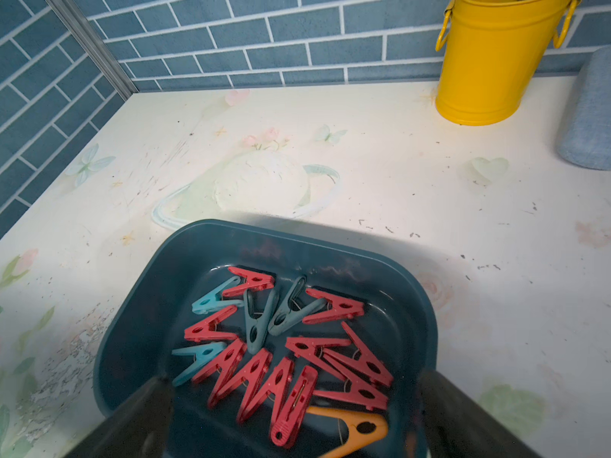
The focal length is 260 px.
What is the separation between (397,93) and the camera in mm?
399

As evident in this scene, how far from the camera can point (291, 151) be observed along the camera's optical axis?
385 millimetres

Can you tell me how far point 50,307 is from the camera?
1.059ft

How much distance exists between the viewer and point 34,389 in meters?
0.27

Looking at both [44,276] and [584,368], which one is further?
[44,276]

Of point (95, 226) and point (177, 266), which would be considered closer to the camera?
point (177, 266)

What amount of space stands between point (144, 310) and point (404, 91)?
43.2cm

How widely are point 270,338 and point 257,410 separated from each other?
0.184ft

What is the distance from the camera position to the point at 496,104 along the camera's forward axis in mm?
313

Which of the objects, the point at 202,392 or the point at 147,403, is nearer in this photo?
the point at 147,403

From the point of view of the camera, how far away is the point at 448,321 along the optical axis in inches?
8.94

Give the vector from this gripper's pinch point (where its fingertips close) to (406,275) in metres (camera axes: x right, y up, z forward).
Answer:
(0.076, 0.023, 0.093)

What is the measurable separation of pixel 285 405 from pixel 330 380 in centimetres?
4.2

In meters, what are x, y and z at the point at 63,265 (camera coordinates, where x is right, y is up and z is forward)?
(-0.363, -0.050, 0.360)

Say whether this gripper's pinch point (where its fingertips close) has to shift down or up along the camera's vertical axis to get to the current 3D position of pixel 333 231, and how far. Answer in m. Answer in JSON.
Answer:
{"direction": "up", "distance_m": 0.050}

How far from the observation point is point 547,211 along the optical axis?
26.2cm

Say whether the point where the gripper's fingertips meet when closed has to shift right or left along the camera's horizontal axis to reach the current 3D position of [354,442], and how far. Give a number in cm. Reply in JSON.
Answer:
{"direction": "right", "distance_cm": 4.1}

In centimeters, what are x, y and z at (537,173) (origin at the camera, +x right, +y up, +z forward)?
(23.9, 5.3, 28.5)

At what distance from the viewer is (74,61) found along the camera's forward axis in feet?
1.77

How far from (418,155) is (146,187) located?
0.41 metres

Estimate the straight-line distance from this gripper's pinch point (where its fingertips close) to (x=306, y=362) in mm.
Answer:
146

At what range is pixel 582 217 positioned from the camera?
252 mm

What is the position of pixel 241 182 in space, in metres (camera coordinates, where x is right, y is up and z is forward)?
(-0.094, 0.063, 0.374)

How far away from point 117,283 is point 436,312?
1.226 ft

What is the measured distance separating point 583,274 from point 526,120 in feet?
0.60

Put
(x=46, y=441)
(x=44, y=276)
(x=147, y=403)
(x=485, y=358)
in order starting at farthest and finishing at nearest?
(x=44, y=276) → (x=46, y=441) → (x=485, y=358) → (x=147, y=403)

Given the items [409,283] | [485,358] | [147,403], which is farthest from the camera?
[485,358]
